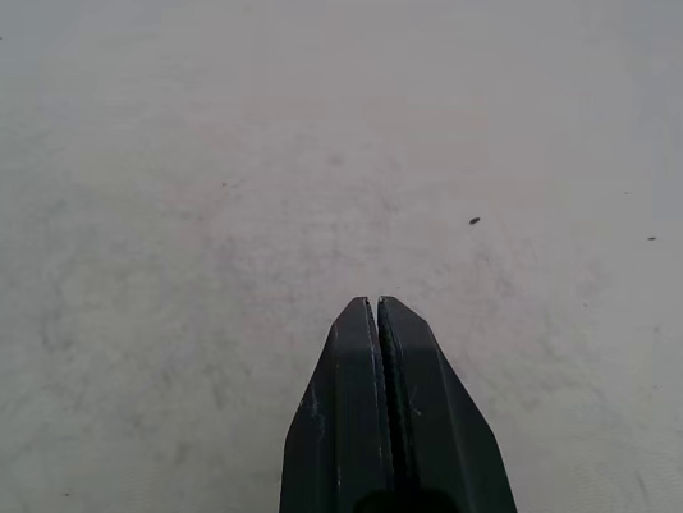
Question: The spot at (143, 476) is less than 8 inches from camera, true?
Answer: Yes.

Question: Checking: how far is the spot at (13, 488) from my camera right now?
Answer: 4.4 inches.

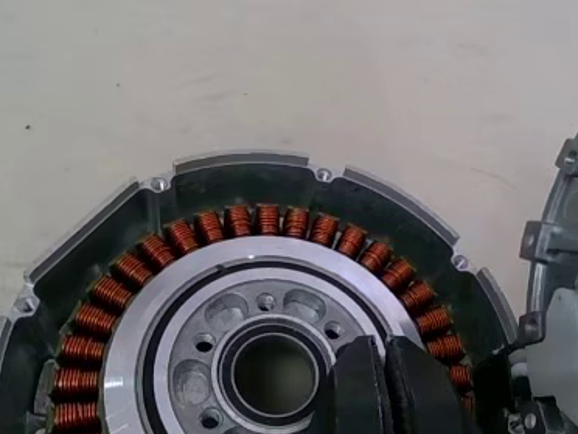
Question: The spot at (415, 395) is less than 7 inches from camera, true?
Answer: Yes.

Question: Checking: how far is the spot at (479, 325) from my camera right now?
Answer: 4.5 inches.

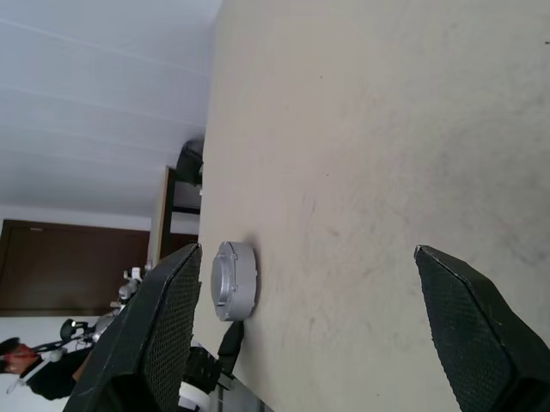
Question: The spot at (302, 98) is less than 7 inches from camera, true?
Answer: No.

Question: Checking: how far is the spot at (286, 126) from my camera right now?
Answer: 14.4 inches.

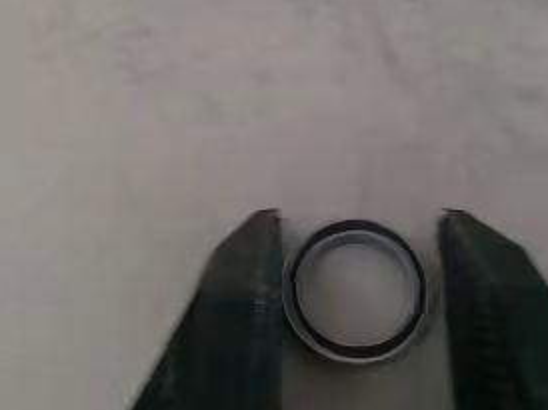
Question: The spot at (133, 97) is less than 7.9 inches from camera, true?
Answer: Yes.

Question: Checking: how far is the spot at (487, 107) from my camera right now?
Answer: 4.6 inches.

